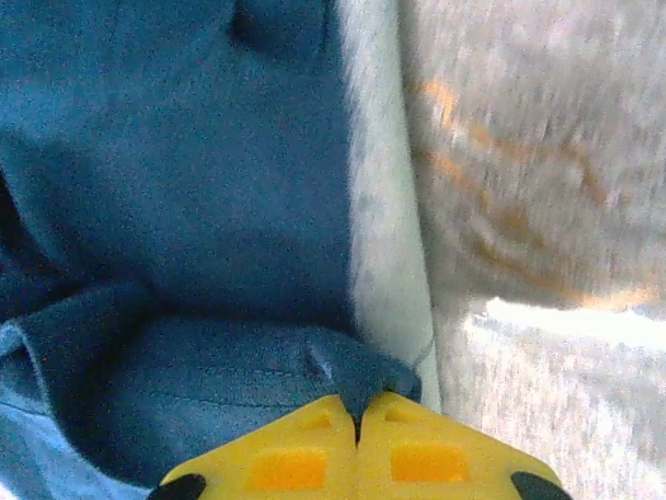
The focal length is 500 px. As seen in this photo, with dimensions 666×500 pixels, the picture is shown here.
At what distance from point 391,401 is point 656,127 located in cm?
6.0

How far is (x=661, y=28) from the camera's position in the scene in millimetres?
64

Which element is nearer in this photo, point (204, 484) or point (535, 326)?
point (204, 484)

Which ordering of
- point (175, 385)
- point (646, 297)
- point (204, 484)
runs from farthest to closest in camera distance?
point (175, 385), point (646, 297), point (204, 484)

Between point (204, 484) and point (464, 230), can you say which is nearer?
point (204, 484)

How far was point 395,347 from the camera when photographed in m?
0.105

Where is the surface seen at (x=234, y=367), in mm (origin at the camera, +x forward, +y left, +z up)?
(109, 21, -25)

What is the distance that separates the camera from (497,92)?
0.258ft

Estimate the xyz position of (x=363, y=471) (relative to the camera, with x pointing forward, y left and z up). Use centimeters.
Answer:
(6.5, -0.4, -2.9)

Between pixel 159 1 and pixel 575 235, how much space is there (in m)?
0.078

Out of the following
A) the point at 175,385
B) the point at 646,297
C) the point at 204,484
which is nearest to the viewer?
the point at 204,484

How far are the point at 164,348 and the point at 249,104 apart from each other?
0.213 ft

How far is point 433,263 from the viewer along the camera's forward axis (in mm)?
102

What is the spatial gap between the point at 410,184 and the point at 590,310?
0.133 feet

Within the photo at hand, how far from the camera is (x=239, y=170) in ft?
0.324

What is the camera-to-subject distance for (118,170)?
0.116 m

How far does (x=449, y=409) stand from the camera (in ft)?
0.396

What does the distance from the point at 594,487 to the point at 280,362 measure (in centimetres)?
7.7

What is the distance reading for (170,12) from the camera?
3.00 inches

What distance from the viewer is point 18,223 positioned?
0.473 ft

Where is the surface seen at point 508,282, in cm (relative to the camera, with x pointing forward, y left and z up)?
(9.5, -3.4, -0.6)
